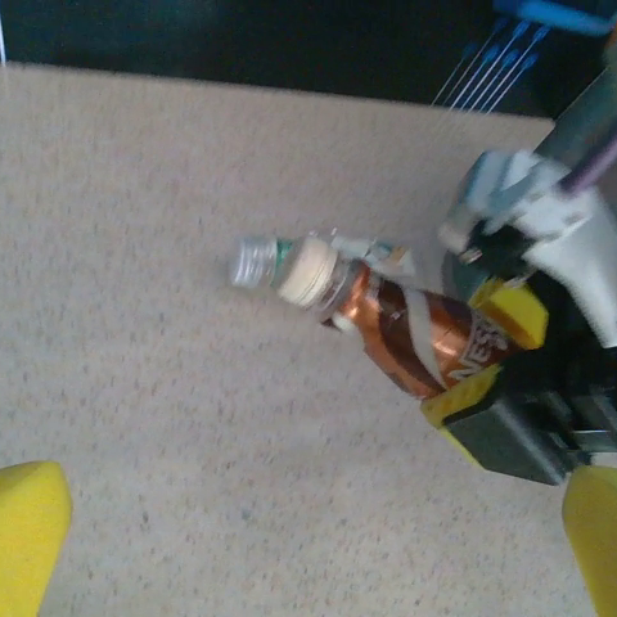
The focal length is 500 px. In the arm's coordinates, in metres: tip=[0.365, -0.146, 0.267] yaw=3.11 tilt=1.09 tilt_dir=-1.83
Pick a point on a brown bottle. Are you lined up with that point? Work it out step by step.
Brown bottle: pixel (404, 337)
Where the gripper would land if lowered vertically: (142, 580)
Offset right in the picture ≈ 0.086 m
Offset up in the picture ≈ 0.099 m
Picture right, in the arm's axes = (cos(yaw), sin(yaw)) = (cos(3.11), sin(3.11)) = (-1.000, 0.032)
Picture up, in the arm's axes = (-sin(yaw), cos(yaw)) = (-0.032, -1.000)
Move = offset right × picture right + offset up × picture up = 0.086 × (-1.000, 0.032) + 0.099 × (-0.032, -1.000) = (-0.089, -0.096) m
Target = tip + move = (0.365, -0.146) + (-0.089, -0.096) = (0.276, -0.242) m
Distance to move = √((-0.089)² + (-0.096)²) = 0.131 m
Lined up (within 0.02 m)? 0.131 ≥ 0.02, so no
